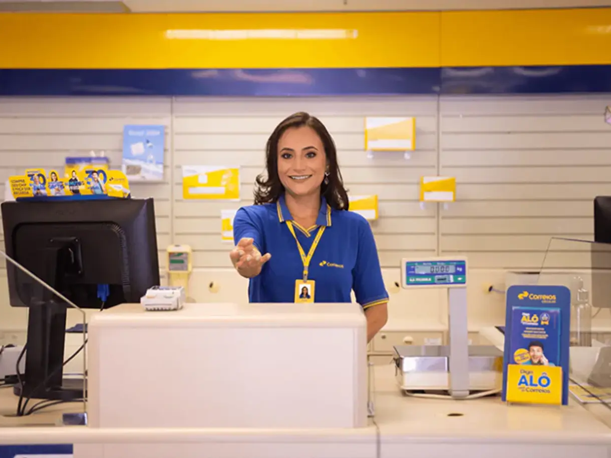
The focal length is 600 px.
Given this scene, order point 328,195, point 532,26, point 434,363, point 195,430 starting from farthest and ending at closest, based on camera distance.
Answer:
point 532,26, point 328,195, point 434,363, point 195,430

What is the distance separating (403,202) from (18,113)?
3.02m

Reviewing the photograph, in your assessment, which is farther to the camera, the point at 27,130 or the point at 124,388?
the point at 27,130

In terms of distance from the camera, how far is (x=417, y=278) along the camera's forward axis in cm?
181

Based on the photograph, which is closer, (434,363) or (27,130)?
(434,363)

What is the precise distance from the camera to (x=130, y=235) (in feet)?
6.57

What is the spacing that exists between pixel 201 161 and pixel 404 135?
155 cm

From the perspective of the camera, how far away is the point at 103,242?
2.01 meters

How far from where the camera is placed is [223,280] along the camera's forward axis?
457cm

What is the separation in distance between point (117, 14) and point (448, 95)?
8.36 feet

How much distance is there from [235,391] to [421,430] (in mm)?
480

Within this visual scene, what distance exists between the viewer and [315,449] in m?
1.48

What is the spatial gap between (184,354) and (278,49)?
3424mm

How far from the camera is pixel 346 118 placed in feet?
15.1

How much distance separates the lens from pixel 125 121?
15.1 feet

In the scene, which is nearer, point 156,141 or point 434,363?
point 434,363

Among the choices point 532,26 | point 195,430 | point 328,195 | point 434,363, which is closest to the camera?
point 195,430

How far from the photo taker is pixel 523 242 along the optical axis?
14.9 feet

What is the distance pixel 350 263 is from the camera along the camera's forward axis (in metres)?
2.34

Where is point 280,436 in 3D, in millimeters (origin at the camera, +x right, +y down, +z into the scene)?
(-61, 510, 1477)

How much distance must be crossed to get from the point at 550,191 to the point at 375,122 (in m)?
1.42

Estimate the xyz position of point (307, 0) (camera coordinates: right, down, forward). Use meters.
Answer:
(0.01, -1.62, 4.26)

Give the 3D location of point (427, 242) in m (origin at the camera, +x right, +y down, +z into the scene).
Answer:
(0.94, 0.10, 4.59)
